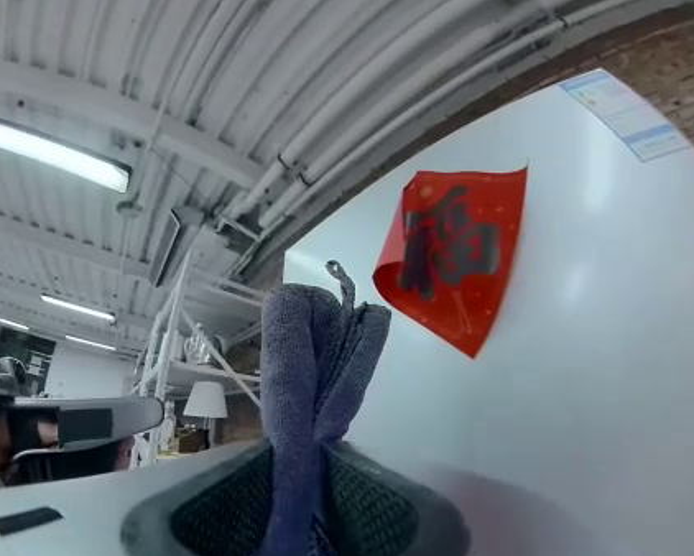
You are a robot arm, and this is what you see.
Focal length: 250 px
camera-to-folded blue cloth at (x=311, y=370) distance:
101 mm
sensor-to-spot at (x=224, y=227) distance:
1747 mm
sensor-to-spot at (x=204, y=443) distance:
872 mm
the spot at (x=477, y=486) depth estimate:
135 mm
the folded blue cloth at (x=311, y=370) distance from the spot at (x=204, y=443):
1227 mm
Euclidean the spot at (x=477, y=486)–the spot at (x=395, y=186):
305 mm
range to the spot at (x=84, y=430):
80 mm
